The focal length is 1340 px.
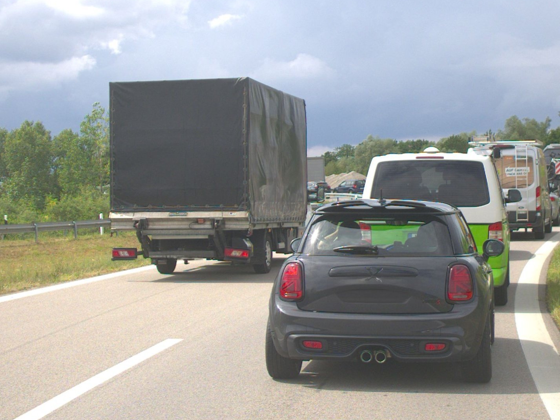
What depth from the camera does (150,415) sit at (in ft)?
29.9

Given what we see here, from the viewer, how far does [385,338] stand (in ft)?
32.2

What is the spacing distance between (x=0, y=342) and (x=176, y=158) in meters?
8.00

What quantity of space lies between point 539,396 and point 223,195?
11651 millimetres

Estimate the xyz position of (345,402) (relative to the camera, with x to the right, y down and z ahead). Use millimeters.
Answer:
(468, 1376, 9649)

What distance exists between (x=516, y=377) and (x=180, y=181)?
11.1 metres

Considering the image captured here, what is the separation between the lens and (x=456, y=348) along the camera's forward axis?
9.75 m

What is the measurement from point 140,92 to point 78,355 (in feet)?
31.5

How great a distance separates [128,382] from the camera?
10.5 meters

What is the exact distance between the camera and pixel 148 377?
10801 mm

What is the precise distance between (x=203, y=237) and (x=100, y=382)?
1074cm

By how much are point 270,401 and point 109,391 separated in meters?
1.37

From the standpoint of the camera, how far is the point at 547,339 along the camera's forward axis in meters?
13.5

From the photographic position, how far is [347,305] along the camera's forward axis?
391 inches

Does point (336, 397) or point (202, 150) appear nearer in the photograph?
point (336, 397)

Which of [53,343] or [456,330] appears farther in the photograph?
[53,343]

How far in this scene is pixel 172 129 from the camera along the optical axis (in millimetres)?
21207

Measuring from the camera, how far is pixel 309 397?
9.90m

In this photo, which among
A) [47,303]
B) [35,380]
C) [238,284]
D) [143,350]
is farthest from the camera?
[238,284]

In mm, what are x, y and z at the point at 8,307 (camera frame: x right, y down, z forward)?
(-3513, 1254, 17445)

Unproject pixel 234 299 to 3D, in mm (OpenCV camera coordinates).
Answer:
(-619, 1211, 18329)

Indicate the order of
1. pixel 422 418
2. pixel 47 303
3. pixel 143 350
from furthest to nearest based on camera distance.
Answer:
pixel 47 303 > pixel 143 350 > pixel 422 418

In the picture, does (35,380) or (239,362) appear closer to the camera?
(35,380)
